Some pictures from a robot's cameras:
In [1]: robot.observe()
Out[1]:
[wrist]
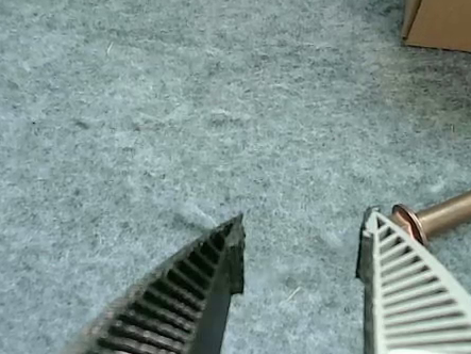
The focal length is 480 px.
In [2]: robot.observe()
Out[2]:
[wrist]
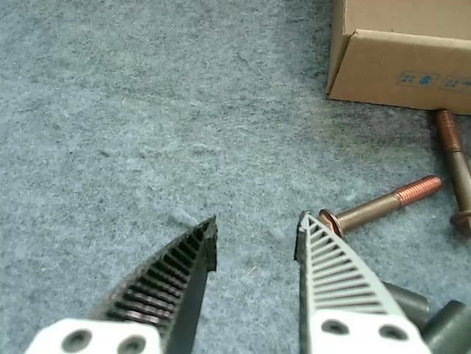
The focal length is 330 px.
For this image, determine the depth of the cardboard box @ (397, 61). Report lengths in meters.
0.168
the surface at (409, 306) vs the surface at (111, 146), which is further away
surface at (111, 146)
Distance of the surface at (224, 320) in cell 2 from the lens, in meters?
0.164
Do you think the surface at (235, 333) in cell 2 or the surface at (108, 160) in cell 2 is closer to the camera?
surface at (235, 333) in cell 2
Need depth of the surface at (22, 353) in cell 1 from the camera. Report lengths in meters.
0.177
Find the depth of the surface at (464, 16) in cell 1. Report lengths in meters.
0.175
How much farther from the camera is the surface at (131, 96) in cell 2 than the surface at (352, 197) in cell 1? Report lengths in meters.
0.041
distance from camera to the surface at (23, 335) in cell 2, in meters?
0.168
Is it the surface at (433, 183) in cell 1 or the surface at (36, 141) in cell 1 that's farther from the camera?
surface at (36, 141) in cell 1
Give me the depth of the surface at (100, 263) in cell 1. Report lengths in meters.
0.185
